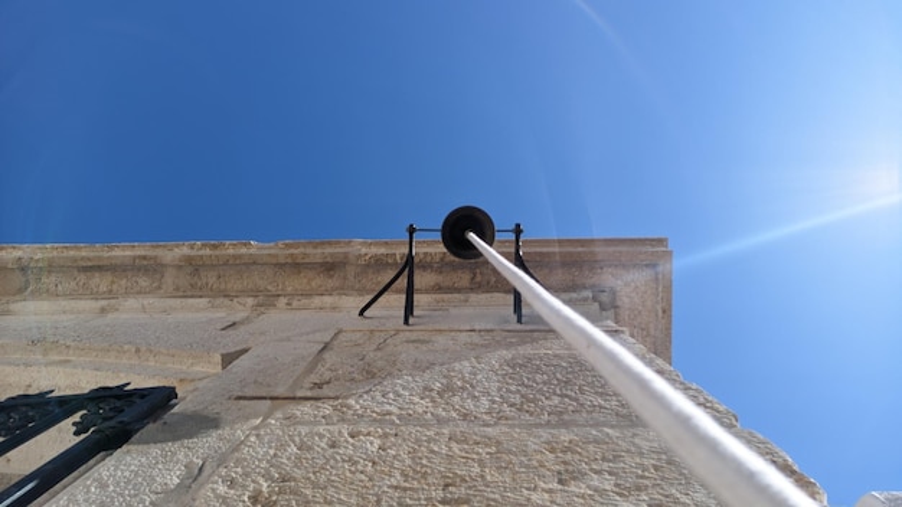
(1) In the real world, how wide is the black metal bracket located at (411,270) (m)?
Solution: 0.49 m
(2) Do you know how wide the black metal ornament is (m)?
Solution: 0.25 m
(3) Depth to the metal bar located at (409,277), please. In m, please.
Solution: 2.92 m
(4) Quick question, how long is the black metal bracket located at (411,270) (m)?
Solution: 0.83 m
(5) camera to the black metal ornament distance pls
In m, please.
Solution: 2.88 m
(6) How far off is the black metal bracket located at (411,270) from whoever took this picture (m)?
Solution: 2.94 m
